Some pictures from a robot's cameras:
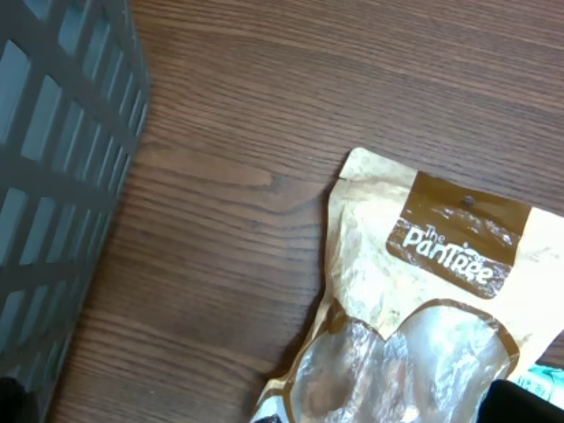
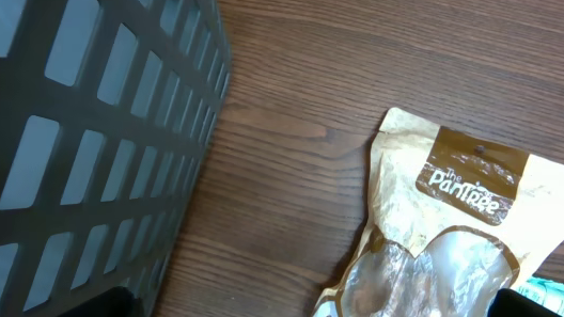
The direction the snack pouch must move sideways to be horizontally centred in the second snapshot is left.
